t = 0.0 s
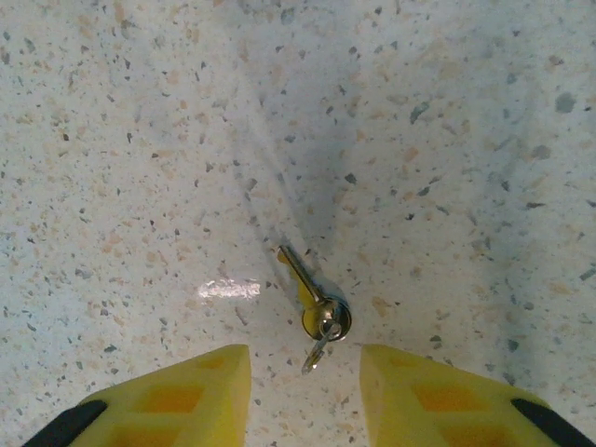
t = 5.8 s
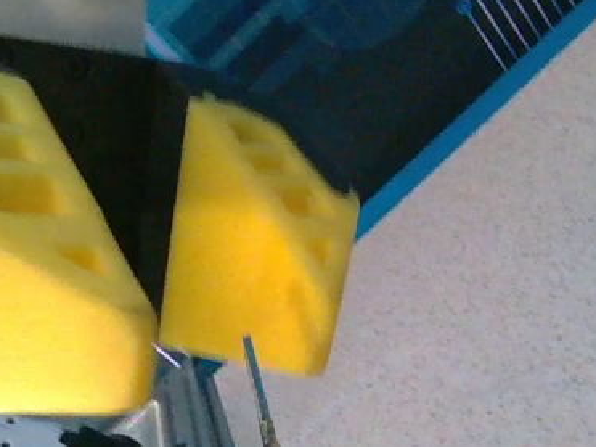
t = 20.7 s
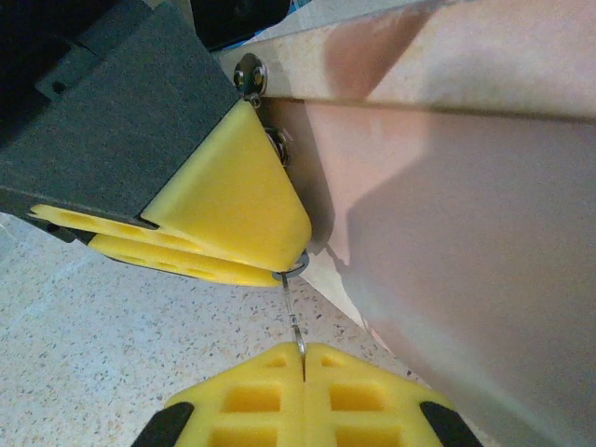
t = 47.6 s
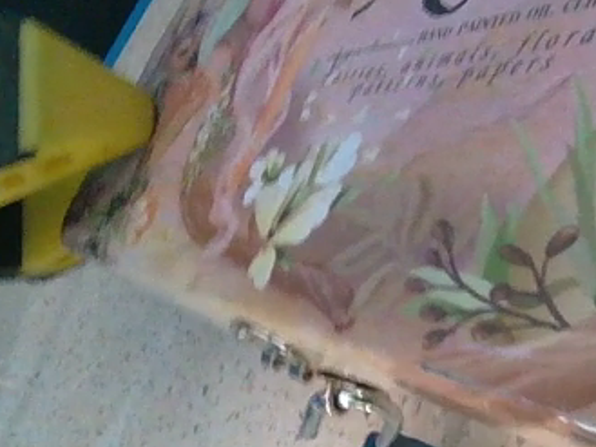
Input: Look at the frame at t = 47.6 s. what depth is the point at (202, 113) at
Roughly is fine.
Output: Roughly 19cm.
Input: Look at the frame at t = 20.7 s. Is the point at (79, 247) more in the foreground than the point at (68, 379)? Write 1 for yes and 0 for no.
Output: 0
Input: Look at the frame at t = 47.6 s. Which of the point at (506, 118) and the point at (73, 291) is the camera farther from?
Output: The point at (73, 291) is further.
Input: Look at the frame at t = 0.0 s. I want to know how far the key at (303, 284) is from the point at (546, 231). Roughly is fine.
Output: 6cm or so.
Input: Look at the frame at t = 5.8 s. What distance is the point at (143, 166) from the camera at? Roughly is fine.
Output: Close to 15cm.
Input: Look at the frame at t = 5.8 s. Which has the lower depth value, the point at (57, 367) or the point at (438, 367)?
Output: The point at (57, 367) is nearer the lens.
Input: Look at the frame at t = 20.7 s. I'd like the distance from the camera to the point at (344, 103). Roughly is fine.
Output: Around 8cm.
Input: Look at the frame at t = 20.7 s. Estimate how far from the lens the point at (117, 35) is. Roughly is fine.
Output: About 9cm.
